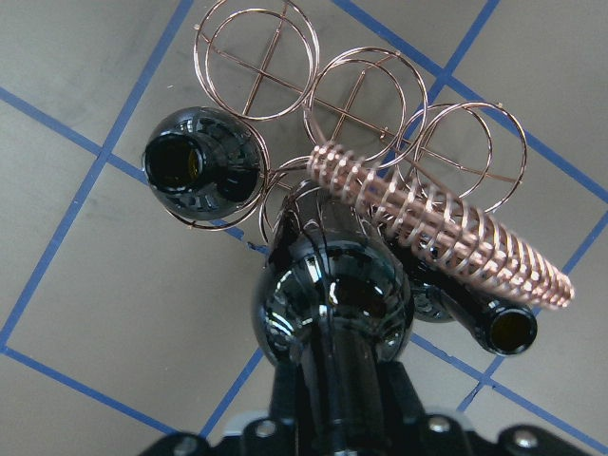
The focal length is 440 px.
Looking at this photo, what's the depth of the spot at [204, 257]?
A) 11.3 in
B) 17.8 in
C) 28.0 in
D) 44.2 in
B
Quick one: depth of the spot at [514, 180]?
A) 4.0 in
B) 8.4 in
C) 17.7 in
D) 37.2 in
C
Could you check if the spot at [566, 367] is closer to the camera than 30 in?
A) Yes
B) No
A
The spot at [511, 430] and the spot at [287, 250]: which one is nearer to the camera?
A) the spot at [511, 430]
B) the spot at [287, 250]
A
